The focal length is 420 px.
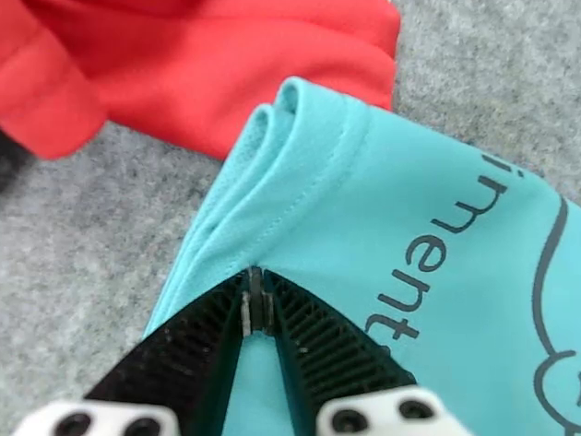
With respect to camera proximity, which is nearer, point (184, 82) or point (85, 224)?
point (184, 82)

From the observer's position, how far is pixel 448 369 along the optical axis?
0.433ft

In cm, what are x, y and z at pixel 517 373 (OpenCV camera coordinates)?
(7.1, 4.9, 13.4)

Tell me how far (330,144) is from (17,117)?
70 millimetres

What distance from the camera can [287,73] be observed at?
10.9 centimetres

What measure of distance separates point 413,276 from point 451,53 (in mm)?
73

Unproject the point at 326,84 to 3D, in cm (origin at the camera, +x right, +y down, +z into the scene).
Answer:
(1.0, -3.6, 11.4)

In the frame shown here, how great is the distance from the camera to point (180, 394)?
80 mm

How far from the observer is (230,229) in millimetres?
116

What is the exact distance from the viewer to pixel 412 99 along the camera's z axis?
0.136 metres

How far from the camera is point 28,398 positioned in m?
0.128

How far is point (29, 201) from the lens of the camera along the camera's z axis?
12.6cm

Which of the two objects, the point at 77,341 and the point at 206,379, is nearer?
the point at 206,379

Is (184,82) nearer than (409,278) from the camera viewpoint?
Yes

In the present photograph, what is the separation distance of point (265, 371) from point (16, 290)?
7.9 centimetres

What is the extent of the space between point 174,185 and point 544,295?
119 mm

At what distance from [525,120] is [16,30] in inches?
5.61

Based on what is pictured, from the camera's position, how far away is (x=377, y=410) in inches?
2.94

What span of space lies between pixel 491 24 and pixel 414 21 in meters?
0.026

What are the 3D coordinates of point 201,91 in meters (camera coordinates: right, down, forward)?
(-0.022, -0.031, 0.102)

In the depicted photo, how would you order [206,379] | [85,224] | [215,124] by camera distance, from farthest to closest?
[85,224] > [215,124] > [206,379]

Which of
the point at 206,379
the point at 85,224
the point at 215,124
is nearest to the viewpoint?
the point at 206,379

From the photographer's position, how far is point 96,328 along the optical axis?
0.424ft
